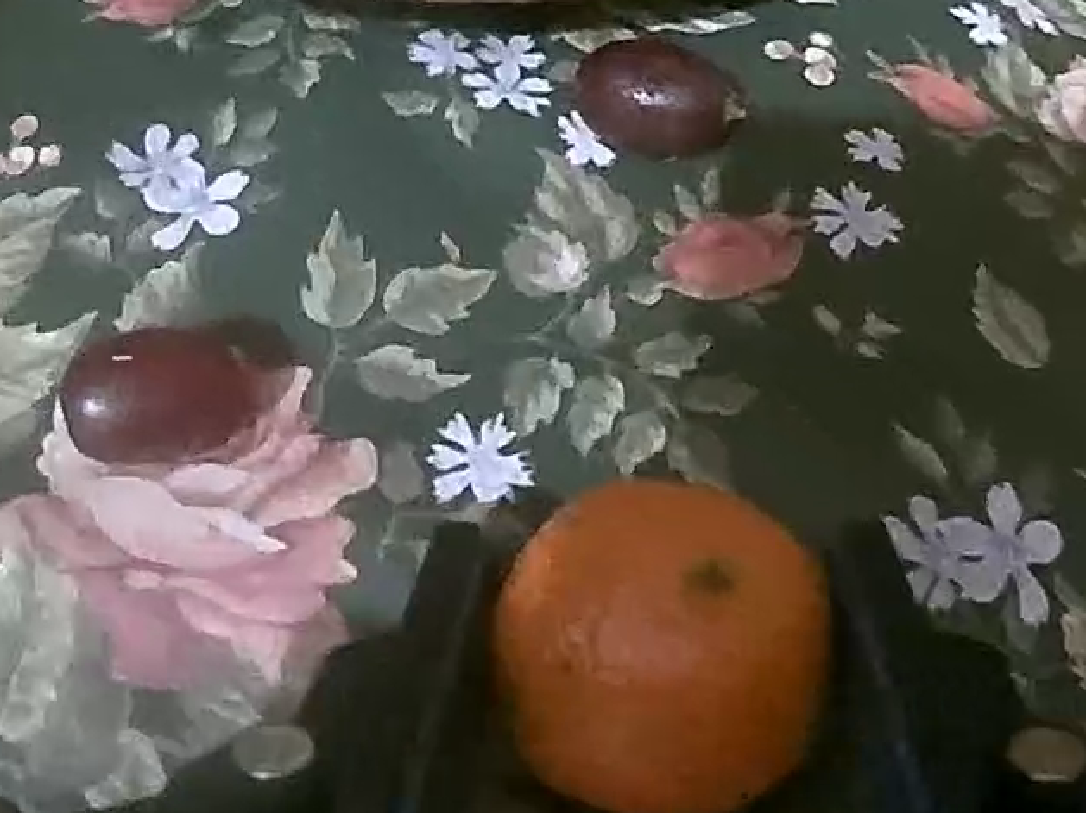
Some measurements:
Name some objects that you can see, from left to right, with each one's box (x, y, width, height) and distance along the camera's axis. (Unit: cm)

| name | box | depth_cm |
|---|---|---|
| dark red grape | [59, 326, 205, 138] | 12.8 |
| dark red grape | [575, 36, 171, 121] | 17.6 |

